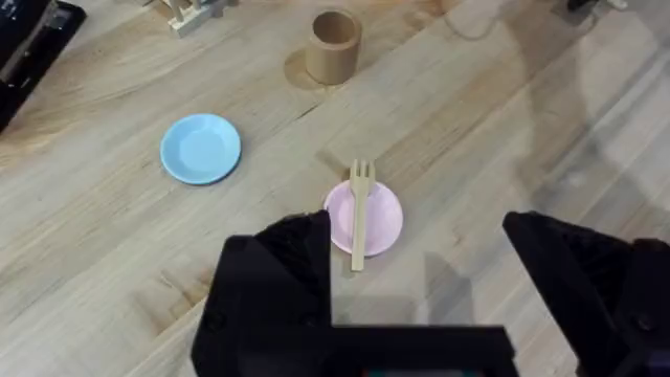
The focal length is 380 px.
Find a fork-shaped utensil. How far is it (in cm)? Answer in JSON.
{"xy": [359, 213], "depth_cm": 37.4}
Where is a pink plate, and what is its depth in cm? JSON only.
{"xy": [382, 222], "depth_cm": 37.7}
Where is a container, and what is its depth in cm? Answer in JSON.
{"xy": [334, 46], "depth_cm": 38.6}
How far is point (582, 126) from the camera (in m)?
0.44
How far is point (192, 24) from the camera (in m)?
0.44
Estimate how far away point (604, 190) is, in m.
0.41
